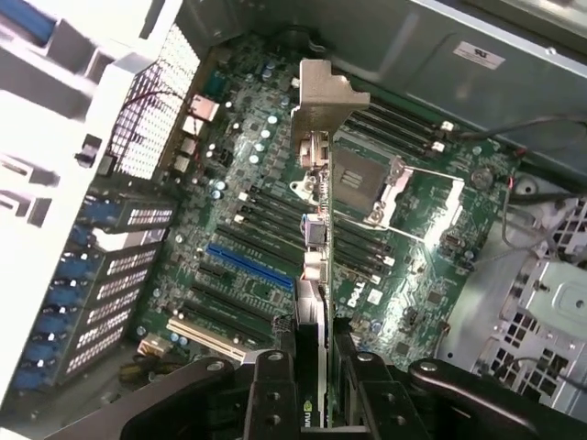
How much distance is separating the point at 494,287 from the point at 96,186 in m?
0.366

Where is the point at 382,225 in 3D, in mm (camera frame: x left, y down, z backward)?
(-83, 1, -333)

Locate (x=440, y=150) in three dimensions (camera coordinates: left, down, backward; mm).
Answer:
(-134, -67, -326)

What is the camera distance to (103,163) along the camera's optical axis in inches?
8.26

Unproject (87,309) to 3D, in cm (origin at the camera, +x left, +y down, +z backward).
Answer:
(14.6, 6.0, -25.4)

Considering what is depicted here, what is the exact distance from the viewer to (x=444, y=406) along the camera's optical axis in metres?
0.094

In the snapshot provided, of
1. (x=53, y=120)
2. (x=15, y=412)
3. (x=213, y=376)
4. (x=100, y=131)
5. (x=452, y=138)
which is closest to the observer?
(x=213, y=376)

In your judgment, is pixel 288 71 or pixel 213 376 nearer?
pixel 213 376

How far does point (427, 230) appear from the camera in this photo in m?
0.346

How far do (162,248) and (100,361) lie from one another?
0.367 feet

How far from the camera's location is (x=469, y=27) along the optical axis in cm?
20.0

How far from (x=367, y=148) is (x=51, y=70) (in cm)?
32.5

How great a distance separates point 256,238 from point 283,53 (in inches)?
7.08

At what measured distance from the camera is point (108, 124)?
0.662 feet

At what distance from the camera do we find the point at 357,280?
34.9 centimetres

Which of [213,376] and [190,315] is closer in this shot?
[213,376]

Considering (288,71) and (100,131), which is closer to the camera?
(100,131)

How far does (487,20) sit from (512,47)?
20 millimetres

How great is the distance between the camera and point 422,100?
335 millimetres

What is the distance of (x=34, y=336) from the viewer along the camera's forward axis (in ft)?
0.783

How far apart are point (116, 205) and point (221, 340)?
0.168 metres

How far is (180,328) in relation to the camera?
1.129 feet

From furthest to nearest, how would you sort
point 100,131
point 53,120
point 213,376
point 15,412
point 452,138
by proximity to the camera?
point 53,120
point 452,138
point 15,412
point 100,131
point 213,376
